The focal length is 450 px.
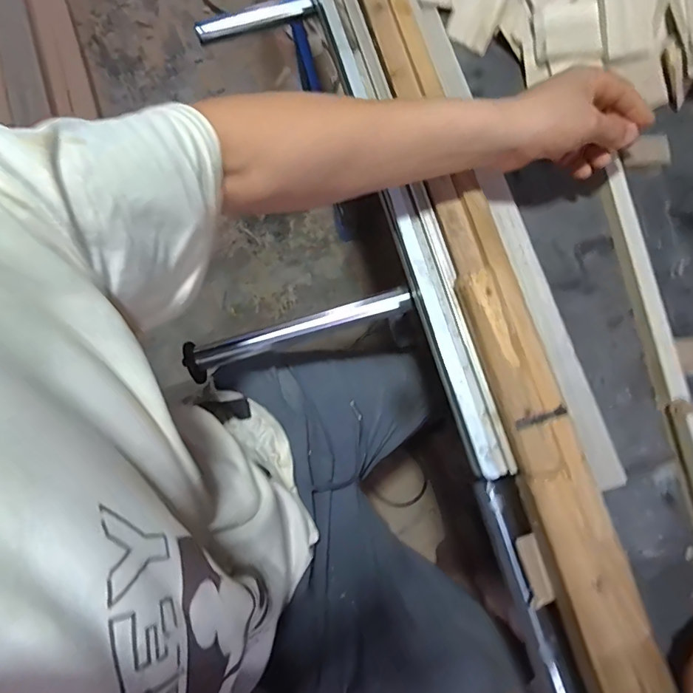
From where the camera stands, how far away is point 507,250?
45.8 cm

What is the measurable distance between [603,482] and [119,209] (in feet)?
1.45

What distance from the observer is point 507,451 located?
0.42 metres

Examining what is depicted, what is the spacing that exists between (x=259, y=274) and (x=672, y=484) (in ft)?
3.71

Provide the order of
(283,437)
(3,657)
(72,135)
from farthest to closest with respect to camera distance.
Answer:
(283,437) > (72,135) > (3,657)

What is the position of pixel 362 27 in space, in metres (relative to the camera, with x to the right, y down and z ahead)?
(0.018, -0.370, 0.527)

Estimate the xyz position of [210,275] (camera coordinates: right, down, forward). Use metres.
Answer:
(-0.401, -0.211, 1.341)

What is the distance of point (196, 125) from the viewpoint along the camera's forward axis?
305 millimetres

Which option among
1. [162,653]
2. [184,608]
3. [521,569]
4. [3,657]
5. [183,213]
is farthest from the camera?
[521,569]

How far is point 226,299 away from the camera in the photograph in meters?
1.32

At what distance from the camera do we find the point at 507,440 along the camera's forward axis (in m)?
0.42

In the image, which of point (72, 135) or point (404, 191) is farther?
point (404, 191)

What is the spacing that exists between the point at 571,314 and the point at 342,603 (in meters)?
0.42

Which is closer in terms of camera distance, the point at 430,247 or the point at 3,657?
the point at 3,657

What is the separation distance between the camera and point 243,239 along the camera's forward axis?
4.501 feet

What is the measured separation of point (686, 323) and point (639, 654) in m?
0.30

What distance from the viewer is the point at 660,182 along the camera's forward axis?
0.48 m

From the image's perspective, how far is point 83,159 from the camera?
234mm

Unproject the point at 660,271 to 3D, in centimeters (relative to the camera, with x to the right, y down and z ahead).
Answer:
(32.5, -7.8, 46.9)

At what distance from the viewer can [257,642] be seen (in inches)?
14.23

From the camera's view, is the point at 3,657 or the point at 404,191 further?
the point at 404,191

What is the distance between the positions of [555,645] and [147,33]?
79.42 inches

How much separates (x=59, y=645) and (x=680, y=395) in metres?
0.49
